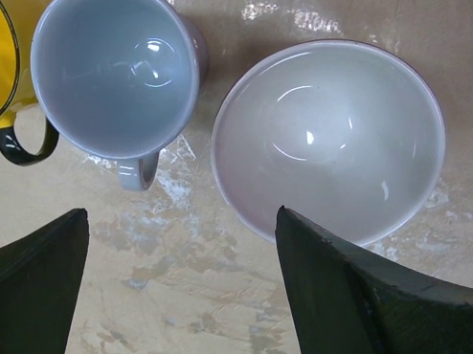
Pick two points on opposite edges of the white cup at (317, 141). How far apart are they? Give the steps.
Actual size ≈ 11.0 cm
Edge pixels: (212, 136), (445, 148)
Apparent size = sqrt((445 - 212)^2 + (148 - 136)^2) = 233 px
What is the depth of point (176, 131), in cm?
18.3
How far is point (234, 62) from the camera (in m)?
0.258
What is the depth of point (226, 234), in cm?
30.5
